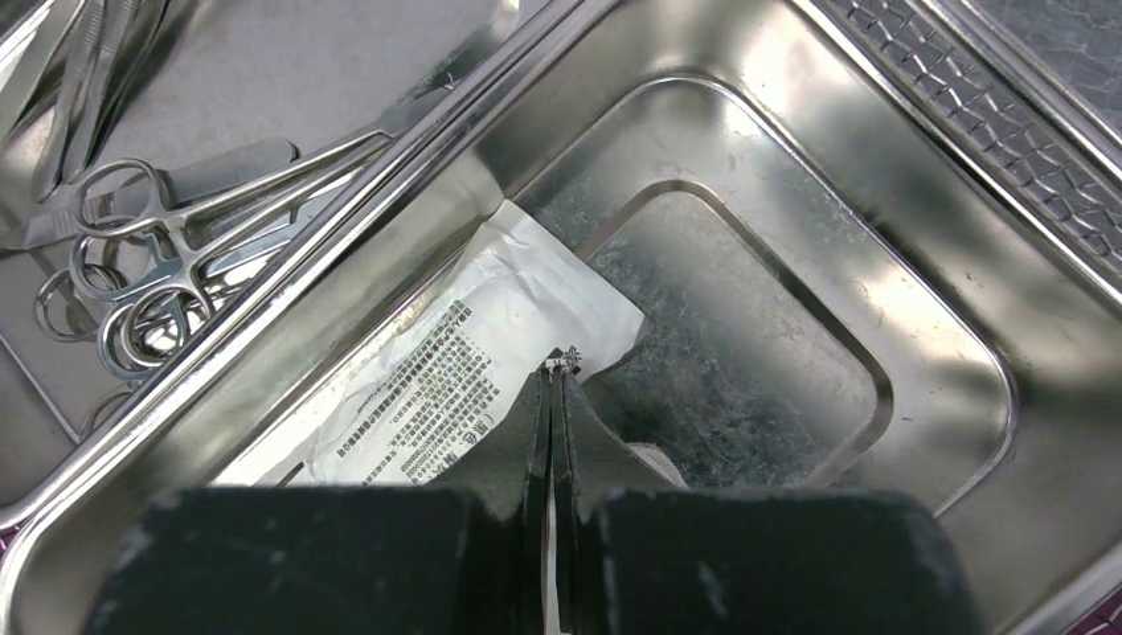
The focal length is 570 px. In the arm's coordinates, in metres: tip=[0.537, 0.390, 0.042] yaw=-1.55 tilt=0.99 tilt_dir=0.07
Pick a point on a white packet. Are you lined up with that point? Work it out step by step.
White packet: at (524, 310)
Spot straight below the gripper: (555, 383)
Offset right in the picture ≈ -0.008 m
Offset up in the picture ≈ 0.020 m
Picture right, in the arm's axes = (cos(yaw), sin(yaw)) = (cos(-1.55), sin(-1.55)) = (0.021, -1.000)
Picture up, in the arm's axes = (-sin(yaw), cos(yaw)) = (1.000, 0.021)
Move = offset right · picture right + offset up · picture up = -0.008 · (0.021, -1.000) + 0.020 · (1.000, 0.021) = (0.020, 0.008) m
New position = tip + move = (0.537, 0.390) + (0.020, 0.008) = (0.557, 0.398) m
Length of the move = √(0.020² + 0.008²) = 0.022 m
Lined up (within 0.02 m)? 0.022 ≥ 0.02, so no
